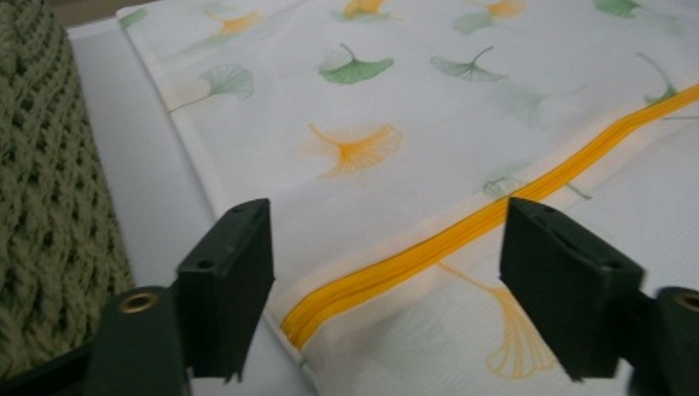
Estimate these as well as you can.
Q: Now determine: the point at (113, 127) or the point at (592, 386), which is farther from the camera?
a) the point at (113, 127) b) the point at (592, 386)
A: a)
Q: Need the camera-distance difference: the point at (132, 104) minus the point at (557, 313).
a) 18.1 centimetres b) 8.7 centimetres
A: a)
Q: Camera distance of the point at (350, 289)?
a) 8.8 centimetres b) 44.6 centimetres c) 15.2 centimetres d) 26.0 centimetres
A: c)
